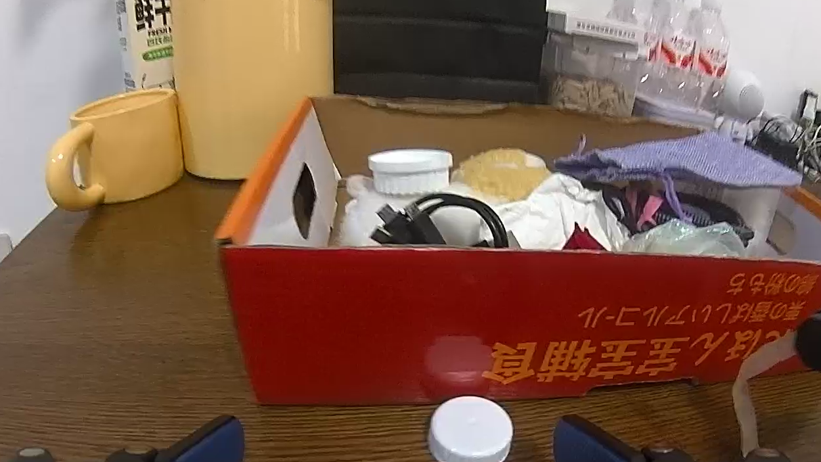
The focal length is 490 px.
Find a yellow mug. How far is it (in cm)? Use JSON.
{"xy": [119, 149], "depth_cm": 32.7}
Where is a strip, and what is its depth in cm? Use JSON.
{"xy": [746, 404], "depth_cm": 16.2}
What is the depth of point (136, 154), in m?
0.336
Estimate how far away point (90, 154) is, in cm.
31.9
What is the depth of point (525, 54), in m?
0.468
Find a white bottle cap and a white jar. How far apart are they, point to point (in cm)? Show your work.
White bottle cap: at (471, 443), depth ≈ 16.0 cm
White jar: at (410, 171), depth ≈ 22.6 cm
Difference in the image plane ≈ 11.0 cm
Depth difference = 22.6 − 16.0 = 6.6 cm
Distance = √(difference in the image plane² + depth difference²) = √(11.0² + 6.6²) = 12.8 cm
